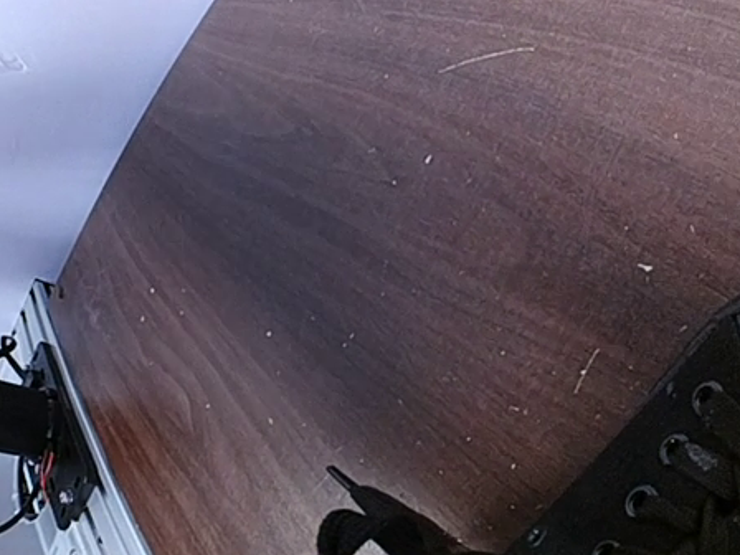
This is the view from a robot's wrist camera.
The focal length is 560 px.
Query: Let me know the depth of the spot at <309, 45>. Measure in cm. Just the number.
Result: 36.9
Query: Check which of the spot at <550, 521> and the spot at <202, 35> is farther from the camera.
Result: spot at <202, 35>
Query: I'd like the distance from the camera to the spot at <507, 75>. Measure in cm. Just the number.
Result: 25.7
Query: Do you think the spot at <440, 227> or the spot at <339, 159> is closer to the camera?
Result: spot at <440, 227>
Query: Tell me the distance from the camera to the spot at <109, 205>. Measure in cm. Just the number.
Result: 49.7
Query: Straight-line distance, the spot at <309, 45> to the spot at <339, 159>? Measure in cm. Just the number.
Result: 11.4
